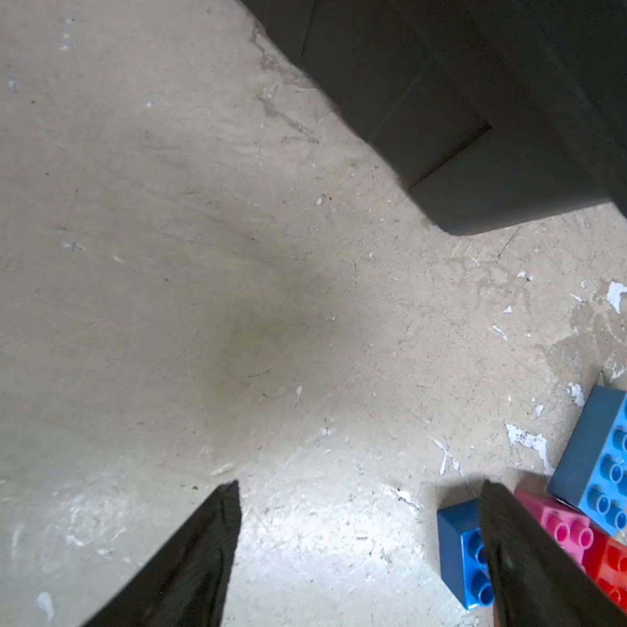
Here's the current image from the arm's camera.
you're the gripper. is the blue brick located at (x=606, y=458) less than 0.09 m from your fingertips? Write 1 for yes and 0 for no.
0

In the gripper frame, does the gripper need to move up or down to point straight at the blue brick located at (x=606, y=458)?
down

